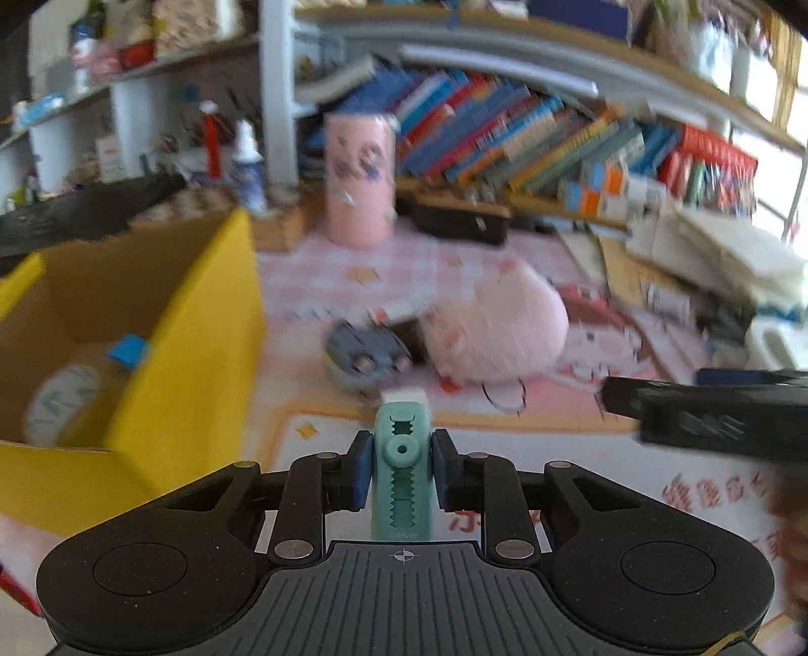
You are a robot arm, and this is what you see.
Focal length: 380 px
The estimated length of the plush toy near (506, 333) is 10.6 centimetres.
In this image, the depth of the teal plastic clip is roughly 12.0 centimetres.
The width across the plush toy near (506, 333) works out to 7.0 centimetres.
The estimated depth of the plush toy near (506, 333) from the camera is 25.2 centimetres.
